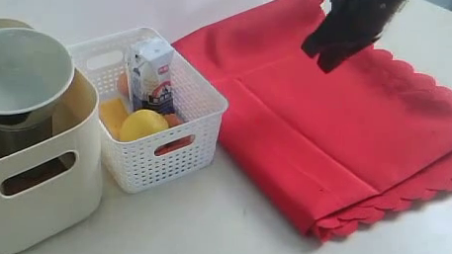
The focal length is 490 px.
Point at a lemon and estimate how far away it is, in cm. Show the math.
Position in the image: (142, 124)
Edges: (120, 131), (162, 116)
Size in pixels = sqrt((162 - 120)**2 + (131 - 116)**2) = 45 px
True size ~ 5.4 cm
Distance = focal length * true size / size in pixels = 490 * 5.4 / 45 = 58.8 cm
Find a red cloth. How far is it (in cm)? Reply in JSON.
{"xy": [362, 139], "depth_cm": 63.2}
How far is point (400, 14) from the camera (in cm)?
87.3
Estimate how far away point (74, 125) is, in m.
0.552
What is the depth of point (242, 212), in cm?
55.7
